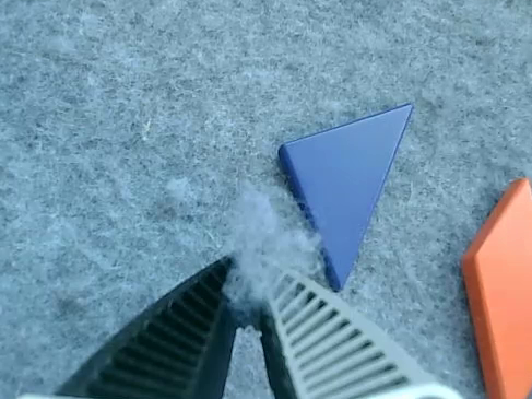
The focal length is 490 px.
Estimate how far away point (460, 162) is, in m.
0.161
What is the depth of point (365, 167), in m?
0.147
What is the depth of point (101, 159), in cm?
14.5
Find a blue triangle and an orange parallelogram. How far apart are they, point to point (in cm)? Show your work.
Blue triangle: at (337, 167), depth ≈ 14.6 cm
Orange parallelogram: at (511, 293), depth ≈ 14.5 cm
Offset across the image ≈ 6.3 cm
Depth offset = 14.6 - 14.5 = 0.1 cm
Distance = sqrt(offset across the image^2 + depth offset^2) = sqrt(6.3^2 + 0.1^2) = 6.3 cm
